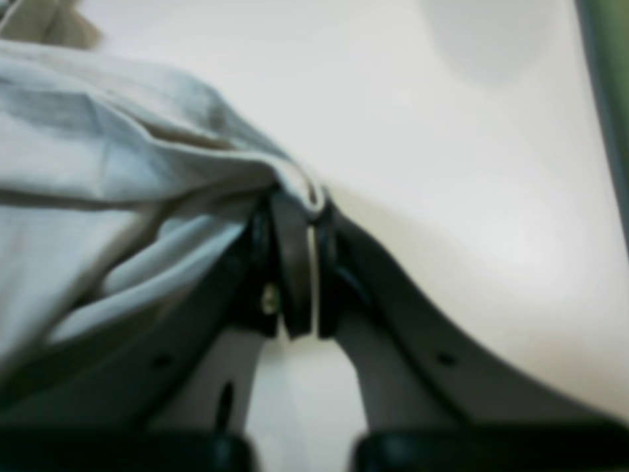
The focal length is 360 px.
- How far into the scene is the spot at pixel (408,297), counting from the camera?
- About 2.9in
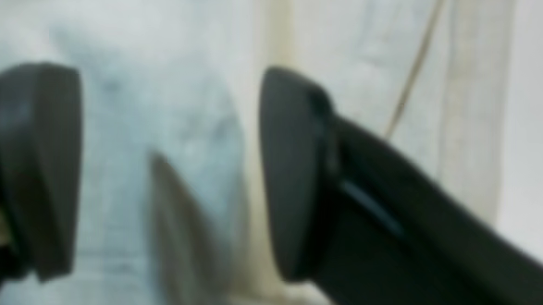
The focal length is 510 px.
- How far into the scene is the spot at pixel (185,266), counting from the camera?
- About 5.6in
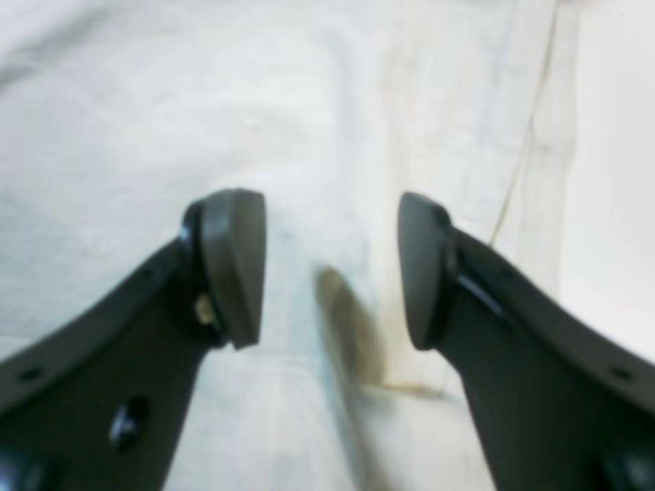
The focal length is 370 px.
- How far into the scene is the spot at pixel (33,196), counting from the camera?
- About 7.0in
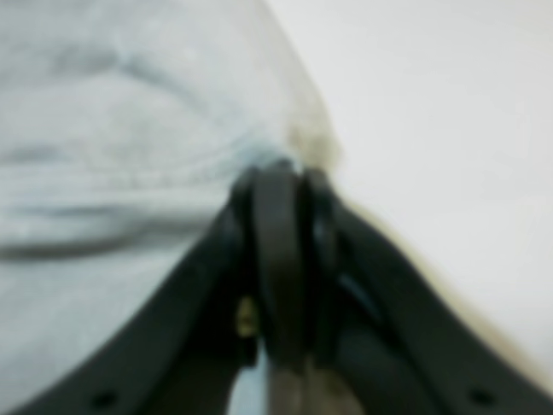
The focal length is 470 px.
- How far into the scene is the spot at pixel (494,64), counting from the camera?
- About 4.7in
